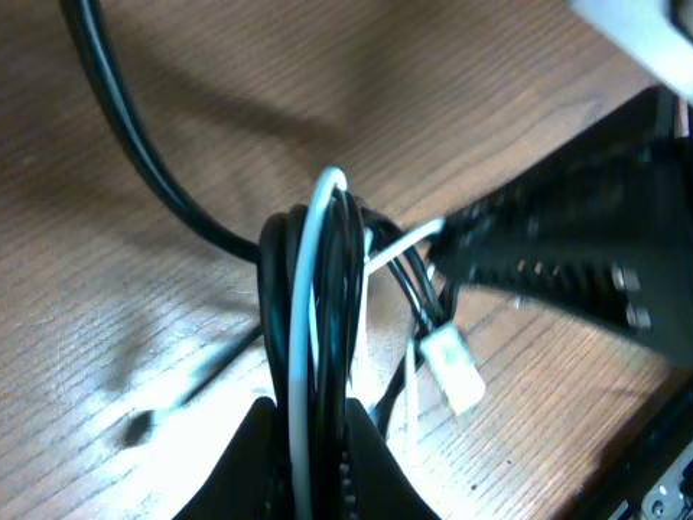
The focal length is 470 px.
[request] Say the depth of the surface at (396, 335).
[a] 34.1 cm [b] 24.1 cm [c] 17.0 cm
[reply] b
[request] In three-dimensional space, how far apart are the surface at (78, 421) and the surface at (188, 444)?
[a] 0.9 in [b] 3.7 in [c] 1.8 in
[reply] c
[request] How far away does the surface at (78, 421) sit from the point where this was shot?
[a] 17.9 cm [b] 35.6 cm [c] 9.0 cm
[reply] a
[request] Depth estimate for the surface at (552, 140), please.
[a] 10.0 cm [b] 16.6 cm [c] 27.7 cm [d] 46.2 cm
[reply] c
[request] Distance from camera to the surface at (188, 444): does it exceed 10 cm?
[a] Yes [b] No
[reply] a
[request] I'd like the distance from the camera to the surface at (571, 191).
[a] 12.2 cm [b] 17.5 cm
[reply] a
